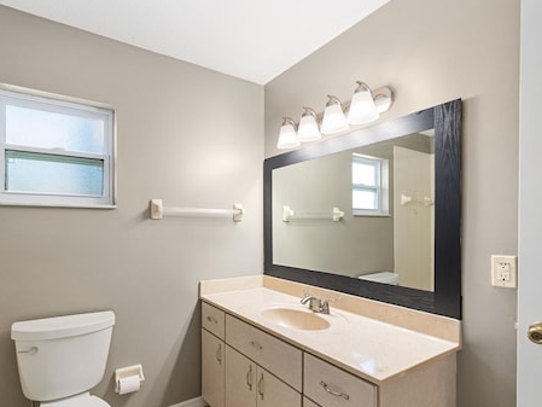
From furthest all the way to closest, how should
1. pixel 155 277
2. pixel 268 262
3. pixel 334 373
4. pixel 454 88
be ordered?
pixel 268 262 → pixel 155 277 → pixel 454 88 → pixel 334 373

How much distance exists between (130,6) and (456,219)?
1900 millimetres

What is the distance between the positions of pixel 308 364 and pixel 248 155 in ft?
5.29

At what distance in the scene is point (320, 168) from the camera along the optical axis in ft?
6.65

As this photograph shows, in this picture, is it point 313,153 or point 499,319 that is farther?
point 313,153

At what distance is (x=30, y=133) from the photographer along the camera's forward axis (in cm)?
162

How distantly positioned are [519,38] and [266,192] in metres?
1.60

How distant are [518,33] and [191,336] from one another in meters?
2.27

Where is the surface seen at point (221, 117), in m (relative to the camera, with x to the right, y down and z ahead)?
(-0.38, -0.63, 2.26)

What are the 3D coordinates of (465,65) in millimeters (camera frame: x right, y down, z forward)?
(799, -566, 1381)

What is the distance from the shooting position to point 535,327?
1.04 metres

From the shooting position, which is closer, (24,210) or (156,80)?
(24,210)

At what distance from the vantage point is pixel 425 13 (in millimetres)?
1532

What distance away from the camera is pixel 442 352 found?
1.22 metres

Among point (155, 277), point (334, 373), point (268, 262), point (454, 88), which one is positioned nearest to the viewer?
point (334, 373)

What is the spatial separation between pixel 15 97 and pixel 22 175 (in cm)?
43

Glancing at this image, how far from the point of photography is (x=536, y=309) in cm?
106

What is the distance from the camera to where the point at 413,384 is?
3.62 feet

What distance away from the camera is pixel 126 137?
1830 mm

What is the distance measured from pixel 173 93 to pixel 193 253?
1.10 m

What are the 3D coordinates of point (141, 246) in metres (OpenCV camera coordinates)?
(-0.84, 0.28, 1.84)

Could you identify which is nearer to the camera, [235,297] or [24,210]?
[24,210]

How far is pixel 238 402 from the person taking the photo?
5.21 feet
